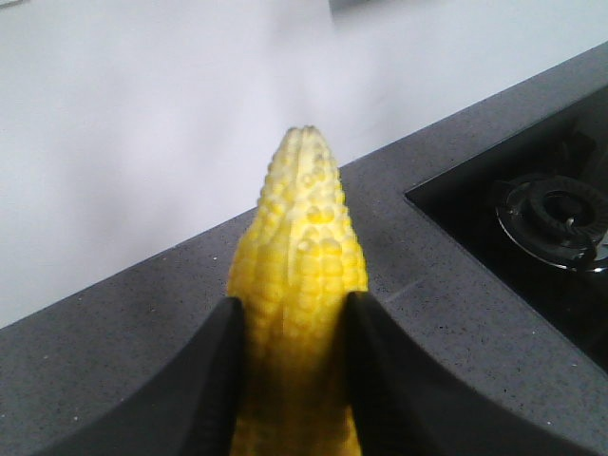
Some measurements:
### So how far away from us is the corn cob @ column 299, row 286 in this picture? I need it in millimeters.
Looks like 104mm.

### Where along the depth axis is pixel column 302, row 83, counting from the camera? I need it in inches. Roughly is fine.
Looks like 23in.

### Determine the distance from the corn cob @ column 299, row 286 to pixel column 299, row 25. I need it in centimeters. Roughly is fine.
About 48cm.

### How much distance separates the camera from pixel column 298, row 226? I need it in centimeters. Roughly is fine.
That's 11cm.

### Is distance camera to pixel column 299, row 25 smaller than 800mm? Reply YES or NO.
YES

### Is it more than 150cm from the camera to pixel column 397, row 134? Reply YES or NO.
NO

